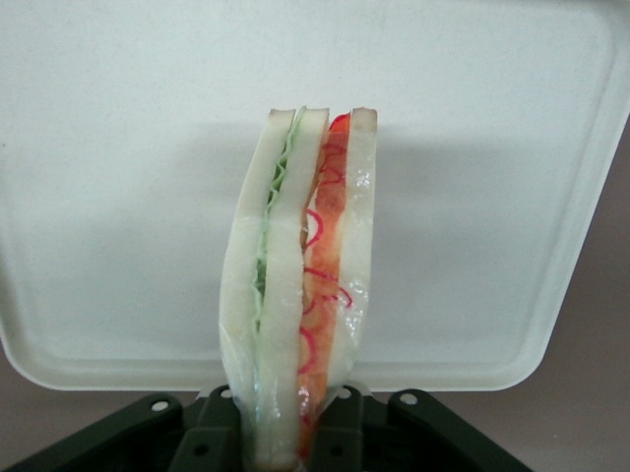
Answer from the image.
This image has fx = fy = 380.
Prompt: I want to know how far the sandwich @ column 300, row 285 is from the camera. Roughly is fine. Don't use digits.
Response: One hundred fourteen millimetres.

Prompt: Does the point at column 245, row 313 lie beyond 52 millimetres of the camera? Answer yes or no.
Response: Yes.

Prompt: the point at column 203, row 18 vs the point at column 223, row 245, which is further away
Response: The point at column 223, row 245.

